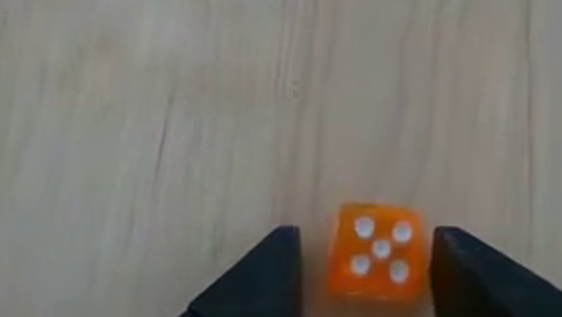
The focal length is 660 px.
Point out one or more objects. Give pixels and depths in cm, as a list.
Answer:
- bare wooden table (51, 35): 11.9 cm

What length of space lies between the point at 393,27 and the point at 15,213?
0.248 ft

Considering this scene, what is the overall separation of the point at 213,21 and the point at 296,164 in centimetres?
3.1

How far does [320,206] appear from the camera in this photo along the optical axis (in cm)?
11.5

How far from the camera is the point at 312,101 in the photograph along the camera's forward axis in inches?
4.71

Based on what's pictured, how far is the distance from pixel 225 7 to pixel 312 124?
2.8 centimetres

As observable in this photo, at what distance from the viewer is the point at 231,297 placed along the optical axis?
0.08 metres

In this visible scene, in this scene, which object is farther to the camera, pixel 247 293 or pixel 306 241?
pixel 306 241

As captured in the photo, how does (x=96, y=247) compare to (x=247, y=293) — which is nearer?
(x=247, y=293)

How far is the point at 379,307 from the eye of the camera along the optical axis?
111 mm

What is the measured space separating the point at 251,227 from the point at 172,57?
0.03 m

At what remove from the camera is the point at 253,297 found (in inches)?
3.11

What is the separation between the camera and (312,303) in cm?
11.1

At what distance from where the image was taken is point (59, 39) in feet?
0.39

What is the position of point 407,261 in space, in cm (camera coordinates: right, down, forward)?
(2.1, 1.7, 10.7)

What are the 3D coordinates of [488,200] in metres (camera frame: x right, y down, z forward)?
(0.038, 0.008, 0.118)

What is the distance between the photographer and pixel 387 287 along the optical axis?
0.347ft
